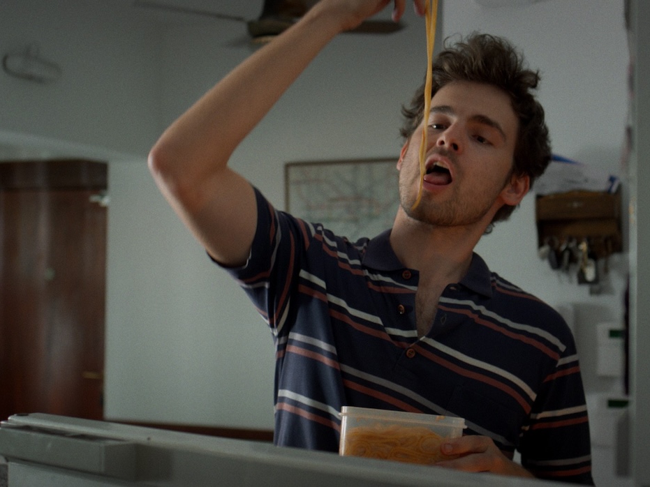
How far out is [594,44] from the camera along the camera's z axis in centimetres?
264

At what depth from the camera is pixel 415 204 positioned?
1.39 m

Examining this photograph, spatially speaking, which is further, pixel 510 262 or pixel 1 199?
pixel 1 199

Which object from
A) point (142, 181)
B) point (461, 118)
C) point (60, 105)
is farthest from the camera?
point (142, 181)

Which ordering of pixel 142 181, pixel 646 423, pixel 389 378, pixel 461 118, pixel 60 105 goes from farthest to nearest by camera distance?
pixel 142 181
pixel 60 105
pixel 461 118
pixel 389 378
pixel 646 423

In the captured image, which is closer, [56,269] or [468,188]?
[468,188]

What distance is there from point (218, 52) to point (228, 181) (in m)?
4.43

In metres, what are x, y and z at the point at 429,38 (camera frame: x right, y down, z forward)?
(0.18, -0.35, 1.24)

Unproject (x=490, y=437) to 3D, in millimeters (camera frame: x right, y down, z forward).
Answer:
(282, 331, 1252)

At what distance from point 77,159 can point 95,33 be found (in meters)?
1.17

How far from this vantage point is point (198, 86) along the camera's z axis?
212 inches

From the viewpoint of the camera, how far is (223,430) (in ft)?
16.9

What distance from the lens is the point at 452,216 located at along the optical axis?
1416mm

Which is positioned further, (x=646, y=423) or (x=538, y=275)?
(x=538, y=275)

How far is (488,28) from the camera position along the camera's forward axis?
2.74 metres

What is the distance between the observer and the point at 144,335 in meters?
5.51

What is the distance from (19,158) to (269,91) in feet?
17.2

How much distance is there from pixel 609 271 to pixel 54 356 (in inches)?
174

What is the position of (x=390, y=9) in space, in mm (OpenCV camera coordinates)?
(393, -1402, 4423)

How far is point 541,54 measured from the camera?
270cm

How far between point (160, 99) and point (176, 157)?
460 centimetres

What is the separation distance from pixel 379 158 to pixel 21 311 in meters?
3.06

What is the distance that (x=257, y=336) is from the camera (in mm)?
5123
